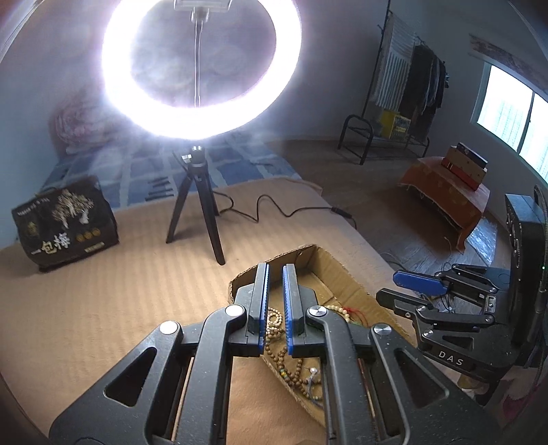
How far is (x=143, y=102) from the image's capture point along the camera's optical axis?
19.8 cm

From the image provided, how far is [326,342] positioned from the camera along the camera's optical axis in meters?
0.062

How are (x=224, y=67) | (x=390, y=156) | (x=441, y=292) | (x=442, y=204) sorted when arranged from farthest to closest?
(x=390, y=156) > (x=442, y=204) > (x=224, y=67) > (x=441, y=292)

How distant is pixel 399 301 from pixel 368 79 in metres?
2.336

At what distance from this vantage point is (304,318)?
2.98 inches

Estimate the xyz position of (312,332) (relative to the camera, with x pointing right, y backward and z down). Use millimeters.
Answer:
(14, -69, 44)

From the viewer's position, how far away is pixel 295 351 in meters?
0.064

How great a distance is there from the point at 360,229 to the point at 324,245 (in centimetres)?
66.8

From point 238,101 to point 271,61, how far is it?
6.9 centimetres

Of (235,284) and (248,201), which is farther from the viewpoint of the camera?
(248,201)

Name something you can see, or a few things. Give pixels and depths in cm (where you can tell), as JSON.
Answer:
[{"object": "window", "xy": [514, 116]}, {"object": "lit ring light", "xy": [202, 68]}, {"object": "bed", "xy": [86, 308]}, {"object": "folded floral blanket", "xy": [79, 127]}, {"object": "small tripod", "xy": [209, 215], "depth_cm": 33.1}, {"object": "orange cloth", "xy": [442, 192], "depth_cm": 113.9}]

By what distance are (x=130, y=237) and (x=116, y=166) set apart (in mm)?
401

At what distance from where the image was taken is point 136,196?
0.475m

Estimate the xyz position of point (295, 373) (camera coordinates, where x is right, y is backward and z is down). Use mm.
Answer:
(27, -222, 209)

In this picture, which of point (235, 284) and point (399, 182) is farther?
point (399, 182)

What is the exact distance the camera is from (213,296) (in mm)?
307

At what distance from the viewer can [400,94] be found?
1.511m

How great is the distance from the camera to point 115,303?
0.817 feet
